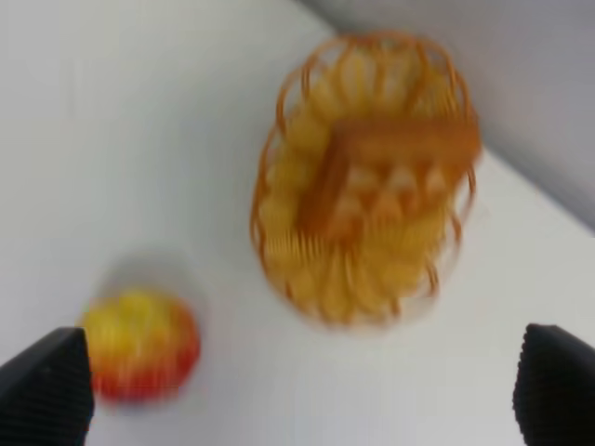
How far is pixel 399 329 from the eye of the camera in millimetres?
355

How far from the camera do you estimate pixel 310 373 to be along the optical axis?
1.141 feet

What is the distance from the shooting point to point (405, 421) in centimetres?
33.9

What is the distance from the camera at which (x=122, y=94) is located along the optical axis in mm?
410

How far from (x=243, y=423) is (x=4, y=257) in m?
0.190

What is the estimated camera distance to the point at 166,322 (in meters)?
0.323

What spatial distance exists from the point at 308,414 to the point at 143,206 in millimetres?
173

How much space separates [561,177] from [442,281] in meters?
0.110

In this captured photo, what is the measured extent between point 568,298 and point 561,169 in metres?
0.087

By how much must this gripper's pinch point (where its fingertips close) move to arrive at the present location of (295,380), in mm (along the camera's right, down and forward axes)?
(-5, 66, 226)

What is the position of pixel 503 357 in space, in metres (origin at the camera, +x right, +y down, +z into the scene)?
(0.125, 0.082, 0.350)

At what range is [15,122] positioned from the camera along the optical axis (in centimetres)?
40.5

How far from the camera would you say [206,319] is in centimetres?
35.9

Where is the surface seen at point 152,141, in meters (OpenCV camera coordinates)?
(-0.103, -0.058, 0.398)

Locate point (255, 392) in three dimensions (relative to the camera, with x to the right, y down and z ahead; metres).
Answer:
(-0.027, 0.103, 0.345)

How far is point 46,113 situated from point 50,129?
0.014m

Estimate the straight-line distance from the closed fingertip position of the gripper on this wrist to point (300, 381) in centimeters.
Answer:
23.6

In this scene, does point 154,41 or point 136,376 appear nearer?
point 136,376

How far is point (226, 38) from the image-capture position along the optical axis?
427 millimetres

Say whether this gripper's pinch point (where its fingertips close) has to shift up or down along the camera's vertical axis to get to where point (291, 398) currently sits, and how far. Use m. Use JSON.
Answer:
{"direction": "down", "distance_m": 0.076}

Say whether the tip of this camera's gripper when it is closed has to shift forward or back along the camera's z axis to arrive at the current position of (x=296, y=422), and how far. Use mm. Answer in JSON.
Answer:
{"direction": "forward", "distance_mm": 219}

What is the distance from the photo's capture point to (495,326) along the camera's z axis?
0.356 m

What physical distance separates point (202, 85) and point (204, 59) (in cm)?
2.2
